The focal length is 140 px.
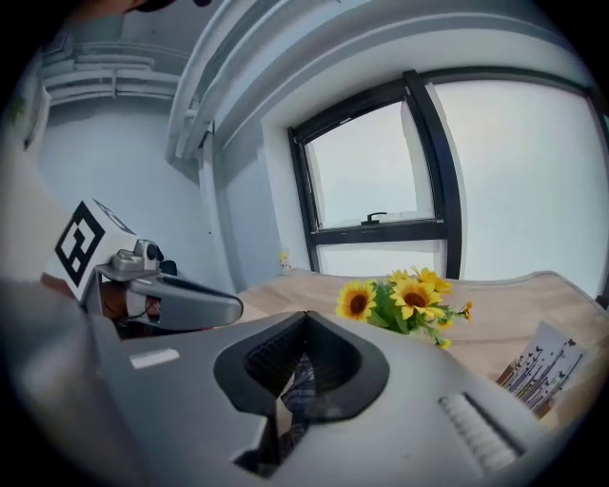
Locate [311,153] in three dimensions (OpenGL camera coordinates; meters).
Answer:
(0.044, 0.667, -0.993)

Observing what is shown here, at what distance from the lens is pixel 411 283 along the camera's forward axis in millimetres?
207

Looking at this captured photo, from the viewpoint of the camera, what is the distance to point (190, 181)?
1279 millimetres

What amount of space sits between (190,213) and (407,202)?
1905 millimetres

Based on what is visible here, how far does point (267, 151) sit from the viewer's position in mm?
826

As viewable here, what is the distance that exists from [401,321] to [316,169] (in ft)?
3.509

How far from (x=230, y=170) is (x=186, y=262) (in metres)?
1.032

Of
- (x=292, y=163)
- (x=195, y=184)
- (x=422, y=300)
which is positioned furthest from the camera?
(x=195, y=184)

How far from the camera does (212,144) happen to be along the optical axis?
1.063 metres

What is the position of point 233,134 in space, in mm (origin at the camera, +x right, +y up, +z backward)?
(-661, 974, -1050)

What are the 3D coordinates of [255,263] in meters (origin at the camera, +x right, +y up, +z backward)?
(-0.422, -0.193, -1.155)

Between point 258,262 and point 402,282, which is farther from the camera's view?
point 258,262

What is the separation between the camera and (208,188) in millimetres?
1084

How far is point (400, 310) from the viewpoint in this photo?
7.03 inches

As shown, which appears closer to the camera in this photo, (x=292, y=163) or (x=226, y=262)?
(x=292, y=163)

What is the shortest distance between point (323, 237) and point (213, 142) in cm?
139.1

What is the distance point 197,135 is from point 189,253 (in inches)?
44.97

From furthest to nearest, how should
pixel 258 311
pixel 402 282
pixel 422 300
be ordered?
pixel 258 311 > pixel 402 282 > pixel 422 300

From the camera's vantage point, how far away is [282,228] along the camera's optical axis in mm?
898

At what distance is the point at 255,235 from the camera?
1.066 meters

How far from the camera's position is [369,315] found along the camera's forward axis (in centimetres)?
19.2

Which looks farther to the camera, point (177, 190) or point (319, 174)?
point (177, 190)

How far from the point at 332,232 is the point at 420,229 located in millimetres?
540
